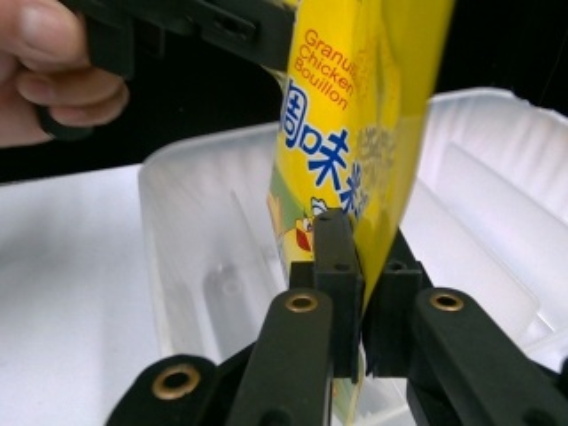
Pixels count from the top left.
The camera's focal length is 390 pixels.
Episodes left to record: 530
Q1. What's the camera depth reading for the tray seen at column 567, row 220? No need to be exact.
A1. 216 mm.

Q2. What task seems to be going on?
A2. A gripper seems to be moving a yellow packet into or out of a plastic container.

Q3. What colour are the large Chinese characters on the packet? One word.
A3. Blue

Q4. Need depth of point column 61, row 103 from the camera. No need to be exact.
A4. It's about 183 mm away.

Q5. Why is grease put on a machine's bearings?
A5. Grease reduces friction and wear between the moving parts.

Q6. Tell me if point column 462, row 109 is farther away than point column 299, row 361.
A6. yes

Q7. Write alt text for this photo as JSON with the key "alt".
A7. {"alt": "A black gripper holds a yellow packet of granulated chicken bouillon over a whitish plastic container."}

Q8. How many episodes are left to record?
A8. There are 530 episodes left to record.

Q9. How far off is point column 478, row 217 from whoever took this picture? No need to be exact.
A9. 250 mm.

